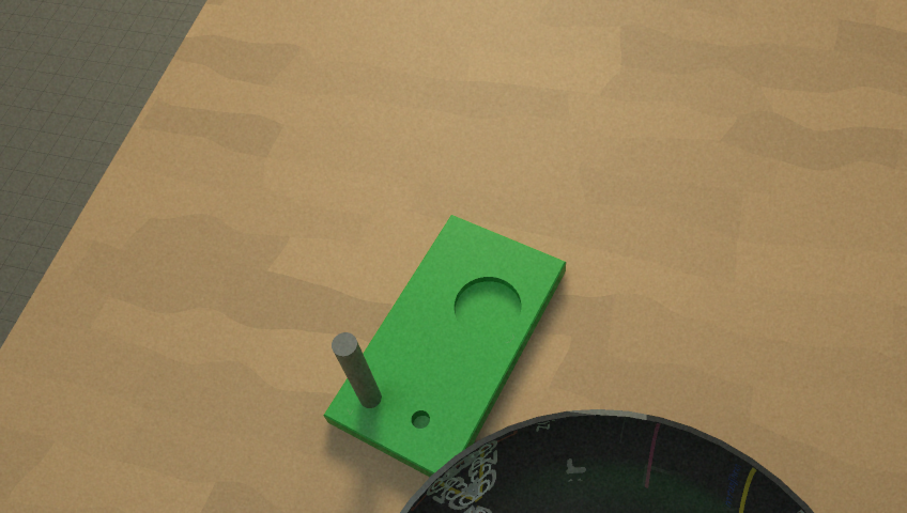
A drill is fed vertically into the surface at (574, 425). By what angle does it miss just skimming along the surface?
14°
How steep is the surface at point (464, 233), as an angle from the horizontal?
0°
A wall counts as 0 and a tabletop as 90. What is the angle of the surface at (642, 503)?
48°
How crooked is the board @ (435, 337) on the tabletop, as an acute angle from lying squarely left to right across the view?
61°
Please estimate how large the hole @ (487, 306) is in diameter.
2.5 centimeters
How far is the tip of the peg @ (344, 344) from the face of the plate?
4.5 centimeters
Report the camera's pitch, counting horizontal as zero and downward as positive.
59°
